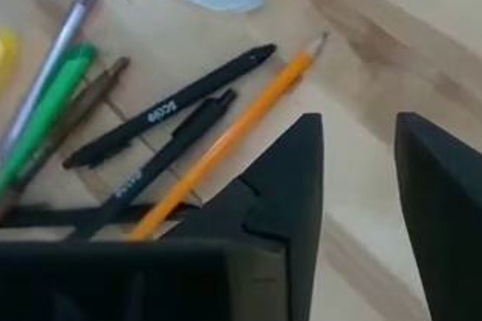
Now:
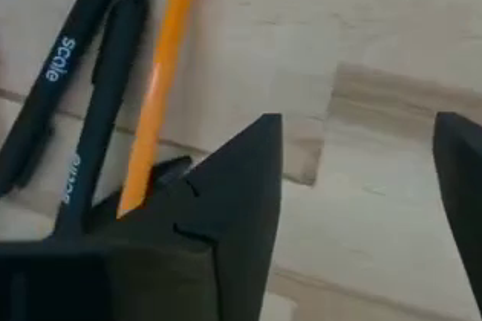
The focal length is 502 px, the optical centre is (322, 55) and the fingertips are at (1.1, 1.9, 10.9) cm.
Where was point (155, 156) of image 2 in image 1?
[183, 197]
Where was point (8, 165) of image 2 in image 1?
[90, 151]
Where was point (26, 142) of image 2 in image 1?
[108, 144]
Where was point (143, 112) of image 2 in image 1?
[191, 169]
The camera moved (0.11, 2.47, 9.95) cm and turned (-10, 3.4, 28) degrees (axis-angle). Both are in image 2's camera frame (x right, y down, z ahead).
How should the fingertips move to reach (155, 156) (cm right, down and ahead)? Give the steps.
Same point in image 1: (183, 197)
Lens distortion: small
With the camera's turn undone = (183, 197) rotated by (10, -3.4, -28) degrees = (219, 164)
Disparity in x = 219 - 155 = 64 px
Pixels from centre = 219 - 322 = -103 px
Depth = (focal length * move right - pixels from centre * move ahead) / disparity = (502 * 0.11 - (-103) * 9.95) / 64 = (55.22 - (-1024.85)) / 64 = 1080.07 / 64 = 16.9 cm
Right of the camera = (x - centre x) * depth / focal length = (155 - 322) * 16.9 / 502 = -5.6 cm
Down from the camera = (y - centre y) * depth / focal length = (156 - 55) * 16.9 / 502 = 3.4 cm
From the fingertips = (right, down, depth) - fingertips = (-5.6, 3.4, 16.9) - (1.1, 1.9, 10.9) = (-6.7, 1.5, 6.0) cm
Would the fingertips close on that exact spot? no
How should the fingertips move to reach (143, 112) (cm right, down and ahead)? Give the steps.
Same point in image 1: (191, 169)
Lens distortion: small
With the camera's turn undone = (191, 169) rotated by (10, -3.4, -28) degrees = (212, 138)
Disparity in x = 212 - 143 = 69 px
Pixels from centre = 212 - 322 = -110 px
Depth = (focal length * move right - pixels from centre * move ahead) / disparity = (502 * 0.11 - (-110) * 9.95) / 69 = (55.22 - (-1094.5)) / 69 = 1149.72 / 69 = 16.7 cm
Right of the camera = (x - centre x) * depth / focal length = (143 - 322) * 16.7 / 502 = -6.0 cm
Down from the camera = (y - centre y) * depth / focal length = (112 - 55) * 16.7 / 502 = 1.9 cm
From the fingertips = (right, down, depth) - fingertips = (-6.0, 1.9, 16.7) - (1.1, 1.9, 10.9) = (-7.1, 0.0, 5.8) cm
Would the fingertips close on that exact spot? no
